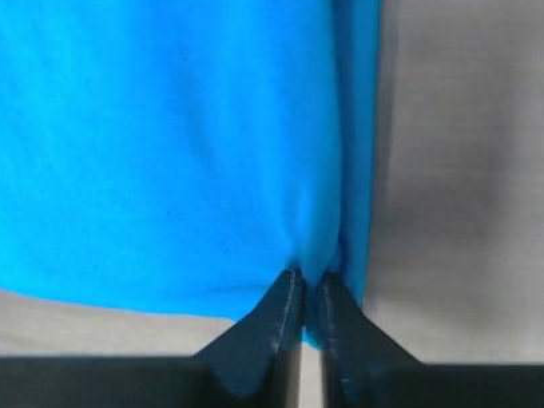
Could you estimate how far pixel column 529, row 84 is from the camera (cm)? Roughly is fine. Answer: 11
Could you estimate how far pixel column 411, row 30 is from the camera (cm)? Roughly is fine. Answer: 12
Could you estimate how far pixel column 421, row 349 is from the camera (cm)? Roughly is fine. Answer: 15
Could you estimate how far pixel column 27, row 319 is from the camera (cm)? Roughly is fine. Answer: 23
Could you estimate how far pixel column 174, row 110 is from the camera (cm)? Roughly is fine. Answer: 15
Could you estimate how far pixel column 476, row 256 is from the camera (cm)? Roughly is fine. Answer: 13
